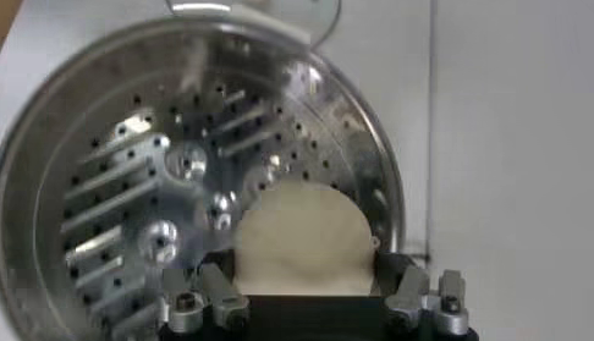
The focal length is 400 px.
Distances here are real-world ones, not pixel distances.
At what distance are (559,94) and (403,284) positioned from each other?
1.117 ft

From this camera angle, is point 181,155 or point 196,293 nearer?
point 196,293

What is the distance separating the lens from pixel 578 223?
36.0cm

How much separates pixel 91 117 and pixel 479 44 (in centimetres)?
49.2

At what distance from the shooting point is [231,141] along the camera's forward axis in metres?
0.373

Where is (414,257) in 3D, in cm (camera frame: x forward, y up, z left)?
(54.9, -11.7, -15.9)

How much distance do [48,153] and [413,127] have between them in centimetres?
48.0

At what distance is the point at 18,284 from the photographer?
0.257 meters

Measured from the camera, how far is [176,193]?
347 mm

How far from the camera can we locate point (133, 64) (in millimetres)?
334

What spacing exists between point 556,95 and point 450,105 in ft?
0.605

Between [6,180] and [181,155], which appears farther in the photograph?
[181,155]

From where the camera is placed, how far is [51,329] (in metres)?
0.274

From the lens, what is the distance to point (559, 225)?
0.378m

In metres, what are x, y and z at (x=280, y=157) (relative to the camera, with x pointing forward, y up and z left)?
(0.379, 0.013, 0.016)

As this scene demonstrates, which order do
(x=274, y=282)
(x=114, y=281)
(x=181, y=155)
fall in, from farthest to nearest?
(x=181, y=155), (x=114, y=281), (x=274, y=282)

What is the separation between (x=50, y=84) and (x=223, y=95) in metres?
0.150

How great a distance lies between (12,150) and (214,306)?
0.205 metres

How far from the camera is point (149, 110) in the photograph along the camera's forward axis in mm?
362

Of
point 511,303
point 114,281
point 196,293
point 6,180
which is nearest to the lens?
point 196,293

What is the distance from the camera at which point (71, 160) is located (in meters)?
0.329

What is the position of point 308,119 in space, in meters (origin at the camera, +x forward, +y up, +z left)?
(0.393, 0.050, -0.011)

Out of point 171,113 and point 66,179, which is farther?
point 171,113
